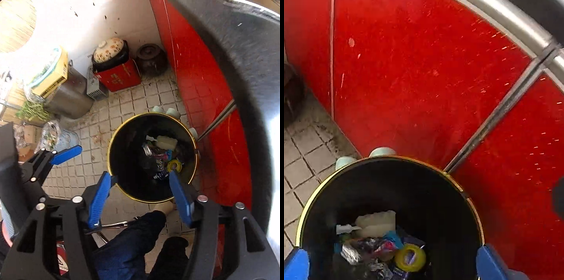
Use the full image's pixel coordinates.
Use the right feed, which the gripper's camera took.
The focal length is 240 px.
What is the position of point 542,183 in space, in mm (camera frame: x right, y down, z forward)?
(148, 47, 270)

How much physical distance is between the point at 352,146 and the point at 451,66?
64.8cm

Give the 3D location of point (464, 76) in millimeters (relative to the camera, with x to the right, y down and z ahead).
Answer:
(51, -80, 294)

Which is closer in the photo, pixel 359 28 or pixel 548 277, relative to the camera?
pixel 548 277

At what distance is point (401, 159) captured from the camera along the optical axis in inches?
12.83

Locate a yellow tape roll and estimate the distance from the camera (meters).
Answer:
(410, 257), 0.433 meters

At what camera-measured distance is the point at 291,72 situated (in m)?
0.738

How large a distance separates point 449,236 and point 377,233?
150mm

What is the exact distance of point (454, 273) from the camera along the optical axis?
0.337m

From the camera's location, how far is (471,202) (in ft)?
1.046

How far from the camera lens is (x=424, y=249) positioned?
0.451 m

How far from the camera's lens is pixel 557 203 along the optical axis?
7.9 centimetres

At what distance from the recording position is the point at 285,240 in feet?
2.015

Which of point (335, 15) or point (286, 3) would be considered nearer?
point (335, 15)

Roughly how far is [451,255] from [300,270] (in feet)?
1.074

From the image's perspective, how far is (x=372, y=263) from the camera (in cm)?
41.3

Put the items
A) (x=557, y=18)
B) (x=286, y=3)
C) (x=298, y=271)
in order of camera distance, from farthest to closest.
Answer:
1. (x=286, y=3)
2. (x=557, y=18)
3. (x=298, y=271)

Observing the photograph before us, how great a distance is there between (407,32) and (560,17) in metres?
0.226
